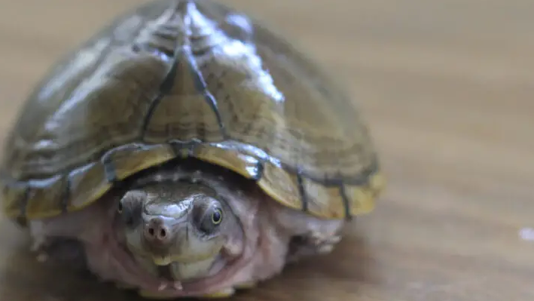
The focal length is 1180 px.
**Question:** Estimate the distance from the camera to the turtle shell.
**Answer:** about 0.221 m

